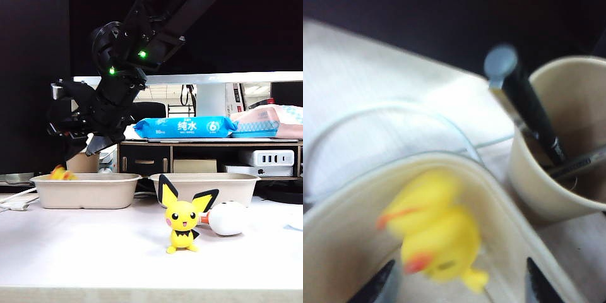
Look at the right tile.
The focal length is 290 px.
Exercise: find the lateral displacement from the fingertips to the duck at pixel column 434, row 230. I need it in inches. That's 0.9 inches left.
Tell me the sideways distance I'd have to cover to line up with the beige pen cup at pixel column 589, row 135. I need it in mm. Something like 63 millimeters right.
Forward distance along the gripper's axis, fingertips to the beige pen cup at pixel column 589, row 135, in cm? 8.4 centimeters along the approach axis.
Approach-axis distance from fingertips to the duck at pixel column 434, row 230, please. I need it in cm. Approx. 4.4 centimeters.
